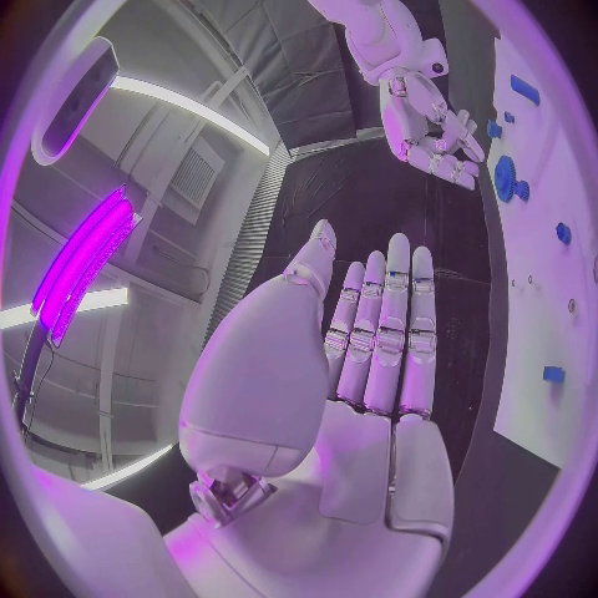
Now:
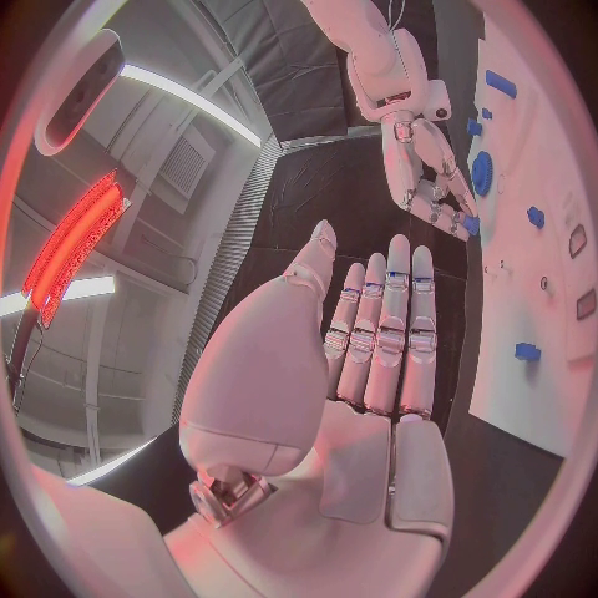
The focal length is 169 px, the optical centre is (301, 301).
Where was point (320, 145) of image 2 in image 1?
[330, 149]
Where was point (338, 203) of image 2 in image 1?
[350, 208]
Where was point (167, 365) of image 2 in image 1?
[181, 374]
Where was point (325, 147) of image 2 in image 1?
[335, 152]
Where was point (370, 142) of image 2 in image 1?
[380, 144]
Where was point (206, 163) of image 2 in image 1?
[216, 174]
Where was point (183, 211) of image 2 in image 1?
[195, 221]
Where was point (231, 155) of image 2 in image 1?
[240, 164]
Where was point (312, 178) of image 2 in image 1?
[322, 184]
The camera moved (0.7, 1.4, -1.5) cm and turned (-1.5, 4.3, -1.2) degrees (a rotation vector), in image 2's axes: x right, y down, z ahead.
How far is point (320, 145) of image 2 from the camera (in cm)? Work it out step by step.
In image 1: (330, 149)
Lens distortion: too large to triangulate
Estimated depth ≈ 109.2 cm
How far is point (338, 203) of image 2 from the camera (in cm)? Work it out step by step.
In image 1: (350, 208)
Lens distortion: too large to triangulate
Estimated depth ≈ 89.9 cm
